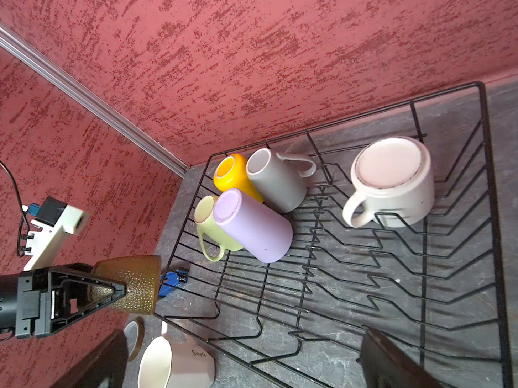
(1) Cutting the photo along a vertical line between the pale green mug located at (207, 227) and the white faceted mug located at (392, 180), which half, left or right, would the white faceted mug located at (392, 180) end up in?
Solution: right
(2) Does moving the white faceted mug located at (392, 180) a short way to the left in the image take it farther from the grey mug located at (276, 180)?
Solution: no
